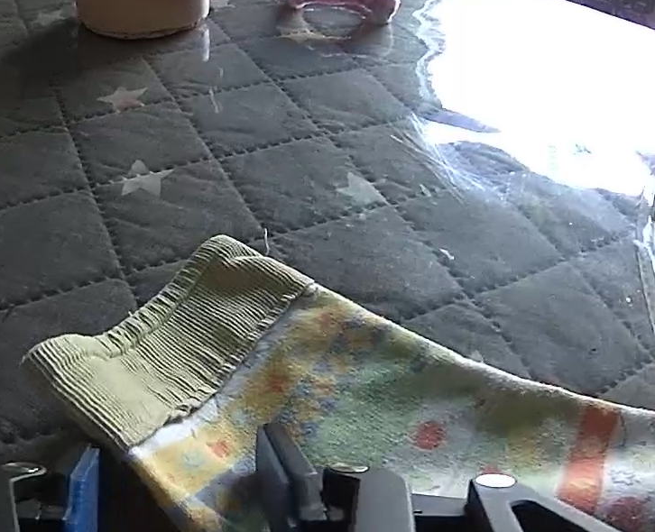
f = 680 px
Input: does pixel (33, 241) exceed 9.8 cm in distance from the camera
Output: Yes
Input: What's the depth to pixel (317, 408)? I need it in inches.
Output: 7.3 in
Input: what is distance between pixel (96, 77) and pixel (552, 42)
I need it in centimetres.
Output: 31.1 cm
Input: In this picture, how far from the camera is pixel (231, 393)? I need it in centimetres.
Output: 18.6 cm
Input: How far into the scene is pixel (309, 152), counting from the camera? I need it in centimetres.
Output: 28.9 cm
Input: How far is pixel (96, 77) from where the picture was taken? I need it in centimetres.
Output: 32.2 cm
